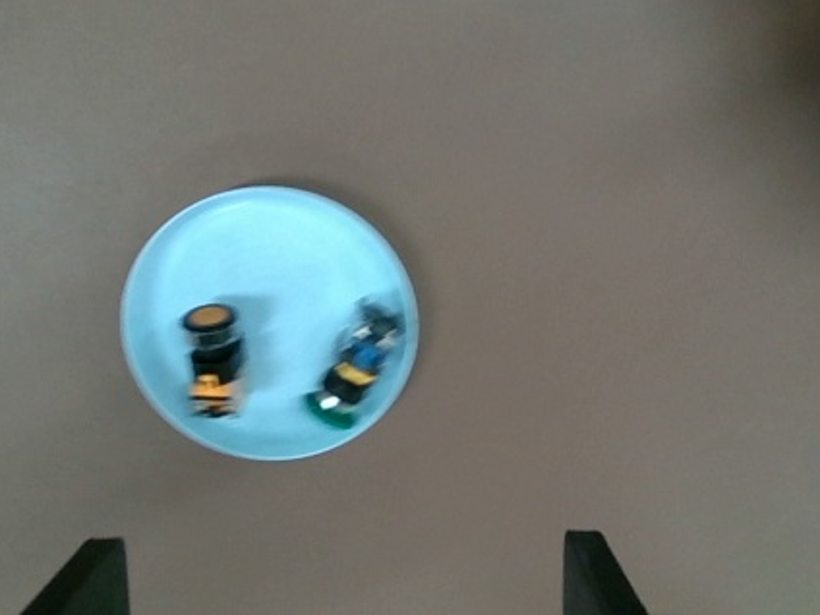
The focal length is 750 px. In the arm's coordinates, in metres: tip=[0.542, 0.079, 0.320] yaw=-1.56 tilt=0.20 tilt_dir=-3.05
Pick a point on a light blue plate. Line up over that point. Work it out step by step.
Light blue plate: at (285, 256)
Where the gripper would land: (370, 230)
Offset right in the image ≈ -0.055 m
Offset up in the image ≈ -0.019 m
Image right, in the arm's axes = (cos(yaw), sin(yaw)) = (cos(-1.56), sin(-1.56)) = (0.011, -1.000)
Image up, in the arm's axes = (-sin(yaw), cos(yaw)) = (1.000, 0.011)
Move = offset right × image right + offset up × image up = -0.055 × (0.011, -1.000) + (-0.019) × (1.000, 0.011) = (-0.020, 0.055) m
Target = tip + move = (0.542, 0.079) + (-0.020, 0.055) = (0.522, 0.134) m
Distance to move = √((-0.020)² + 0.055²) = 0.059 m
Lined up already (within 0.02 m)? 0.059 ≥ 0.02, so no
